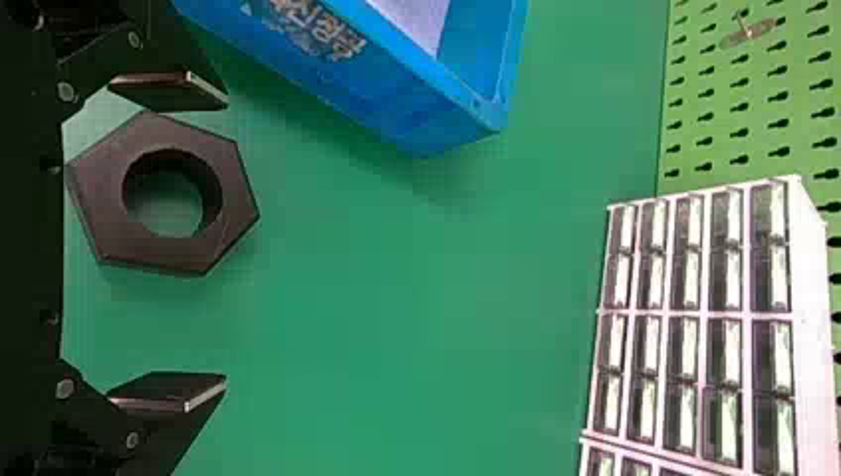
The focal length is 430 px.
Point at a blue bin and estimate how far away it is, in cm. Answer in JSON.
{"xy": [427, 94], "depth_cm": 31.3}
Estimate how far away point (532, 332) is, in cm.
50.8
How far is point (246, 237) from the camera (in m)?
0.312
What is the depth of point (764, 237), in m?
0.475
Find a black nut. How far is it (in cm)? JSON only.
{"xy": [155, 143], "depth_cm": 23.4}
